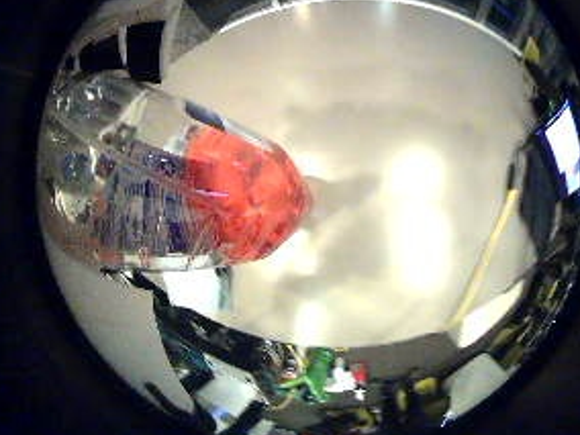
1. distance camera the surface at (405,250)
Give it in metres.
0.199 metres
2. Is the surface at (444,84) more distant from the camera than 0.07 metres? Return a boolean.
true
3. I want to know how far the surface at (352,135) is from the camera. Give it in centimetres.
21.1 centimetres
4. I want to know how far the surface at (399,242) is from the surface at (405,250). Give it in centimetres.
1.8 centimetres
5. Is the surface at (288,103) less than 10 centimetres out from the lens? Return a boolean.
false
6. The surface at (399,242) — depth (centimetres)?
20.1 centimetres
